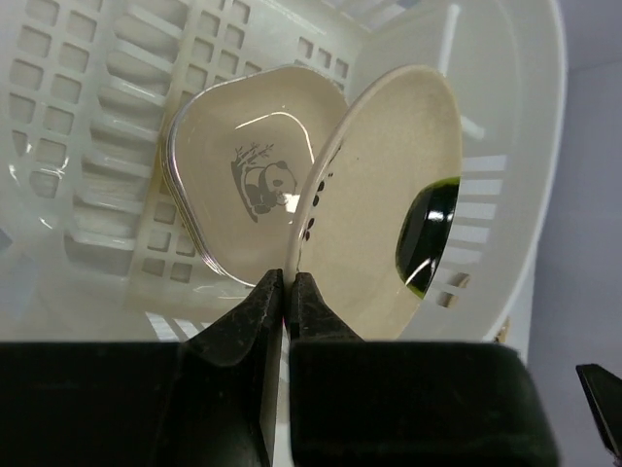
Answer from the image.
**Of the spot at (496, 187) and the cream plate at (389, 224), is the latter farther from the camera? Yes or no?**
No.

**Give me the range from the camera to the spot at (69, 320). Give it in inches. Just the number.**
10.5

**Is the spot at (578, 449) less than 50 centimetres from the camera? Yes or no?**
No.

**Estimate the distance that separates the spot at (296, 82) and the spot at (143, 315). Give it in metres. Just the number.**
0.209

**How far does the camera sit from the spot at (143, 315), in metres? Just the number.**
0.293

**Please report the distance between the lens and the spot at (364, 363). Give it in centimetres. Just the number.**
3.3

